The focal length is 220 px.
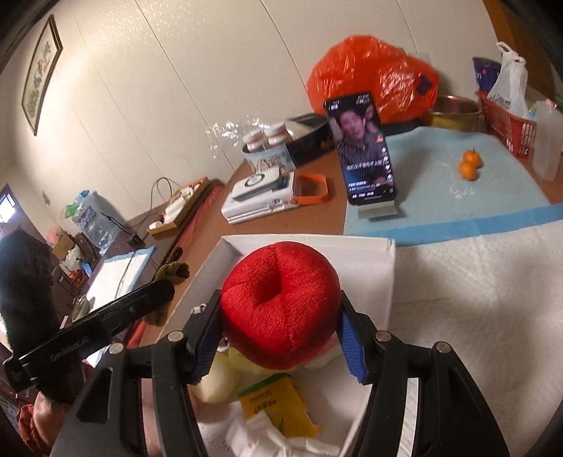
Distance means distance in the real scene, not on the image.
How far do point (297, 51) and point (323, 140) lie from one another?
334 mm

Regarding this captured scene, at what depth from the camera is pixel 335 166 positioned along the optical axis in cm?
42.5

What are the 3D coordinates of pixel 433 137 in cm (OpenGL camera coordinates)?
(32.2, 21.0, -33.2)

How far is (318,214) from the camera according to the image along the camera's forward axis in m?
0.343

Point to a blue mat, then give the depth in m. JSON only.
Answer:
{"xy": [450, 197], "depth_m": 0.246}

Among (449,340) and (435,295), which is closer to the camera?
(449,340)

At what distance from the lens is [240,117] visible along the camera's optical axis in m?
0.675

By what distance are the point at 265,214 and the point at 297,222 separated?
72mm

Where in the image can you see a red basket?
(507, 120)

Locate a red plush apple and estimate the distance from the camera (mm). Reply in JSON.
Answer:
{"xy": [278, 306], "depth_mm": 92}

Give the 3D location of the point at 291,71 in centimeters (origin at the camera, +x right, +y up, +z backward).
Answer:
(3.8, 51.3, -52.4)

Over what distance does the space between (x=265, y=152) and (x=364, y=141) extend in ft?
0.859

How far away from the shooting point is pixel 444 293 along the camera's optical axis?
0.172 metres

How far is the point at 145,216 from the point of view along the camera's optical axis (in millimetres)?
1061

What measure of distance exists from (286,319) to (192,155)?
0.918 metres

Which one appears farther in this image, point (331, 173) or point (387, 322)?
point (331, 173)

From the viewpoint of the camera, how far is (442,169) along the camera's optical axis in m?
0.291

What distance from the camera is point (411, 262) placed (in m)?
0.216

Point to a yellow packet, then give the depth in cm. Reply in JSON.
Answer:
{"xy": [274, 404], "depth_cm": 14.5}

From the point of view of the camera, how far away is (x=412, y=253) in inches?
8.78

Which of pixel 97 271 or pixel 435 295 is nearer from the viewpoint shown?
pixel 435 295
